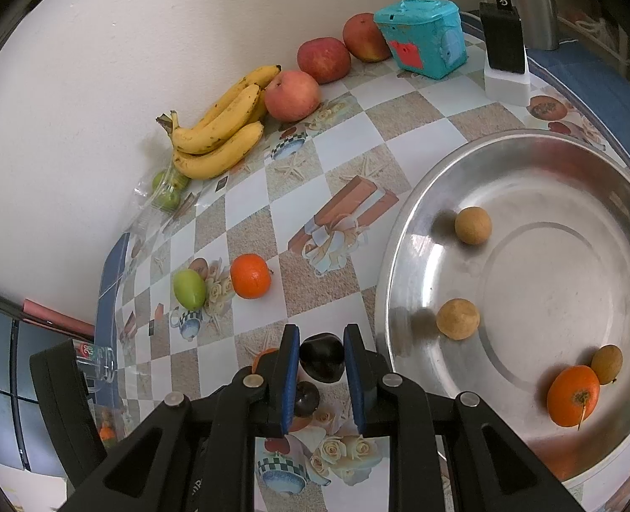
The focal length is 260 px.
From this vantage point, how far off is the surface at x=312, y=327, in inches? 7.7
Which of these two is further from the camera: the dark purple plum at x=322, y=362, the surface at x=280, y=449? surface at x=280, y=449
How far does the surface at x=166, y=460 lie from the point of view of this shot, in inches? 1.5
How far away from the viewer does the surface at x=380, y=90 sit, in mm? 249
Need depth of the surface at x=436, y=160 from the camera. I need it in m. 0.185
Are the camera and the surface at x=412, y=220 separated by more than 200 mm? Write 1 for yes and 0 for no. 0
